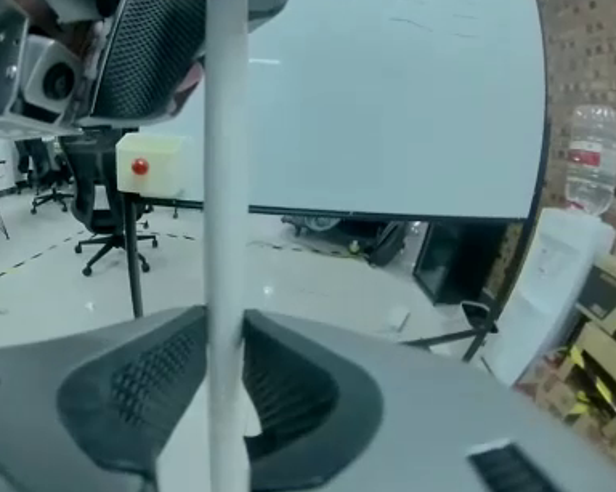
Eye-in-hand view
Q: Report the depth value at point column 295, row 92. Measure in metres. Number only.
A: 0.420
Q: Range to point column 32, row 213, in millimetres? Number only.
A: 1520
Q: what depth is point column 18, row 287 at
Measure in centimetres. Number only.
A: 83.7
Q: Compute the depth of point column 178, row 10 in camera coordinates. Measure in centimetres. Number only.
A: 6.6
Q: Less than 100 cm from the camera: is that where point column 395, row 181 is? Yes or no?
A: Yes.
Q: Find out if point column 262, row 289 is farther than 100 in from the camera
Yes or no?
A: No.
